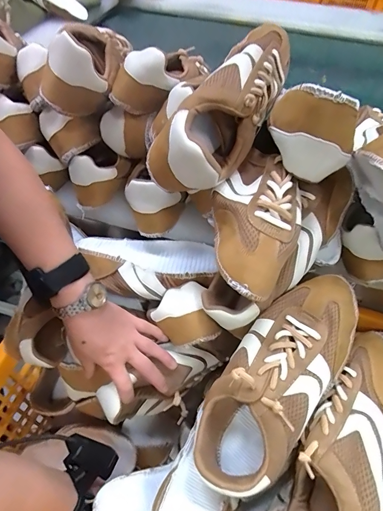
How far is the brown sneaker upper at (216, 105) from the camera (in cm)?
34.8
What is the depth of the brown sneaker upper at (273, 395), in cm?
34.5
